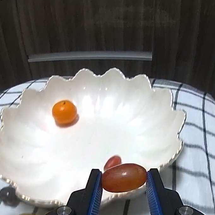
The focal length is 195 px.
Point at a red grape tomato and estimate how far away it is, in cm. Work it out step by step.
Position in the image: (124, 177)
Edges: (122, 163), (125, 192)
Apparent size = sqrt((125 - 122)**2 + (192 - 163)**2) = 29 px
Real size ~ 1.8 cm
Depth = focal length * real size / apparent size = 195 * 1.8 / 29 = 12.1 cm
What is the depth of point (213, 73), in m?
0.774
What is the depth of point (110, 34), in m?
0.724
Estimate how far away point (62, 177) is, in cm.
25.7
